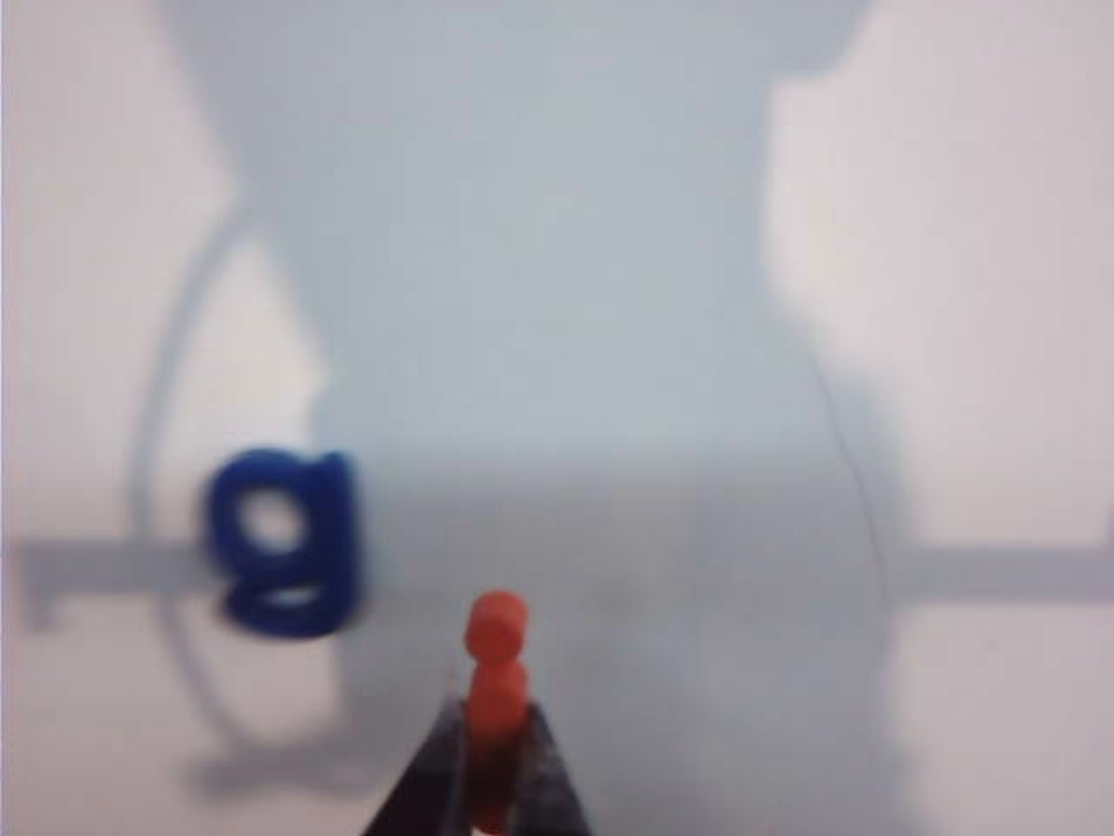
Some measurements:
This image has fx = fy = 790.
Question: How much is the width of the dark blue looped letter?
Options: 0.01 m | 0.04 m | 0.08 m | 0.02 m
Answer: 0.02 m

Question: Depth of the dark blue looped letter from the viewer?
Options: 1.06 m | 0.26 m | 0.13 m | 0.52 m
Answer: 0.13 m

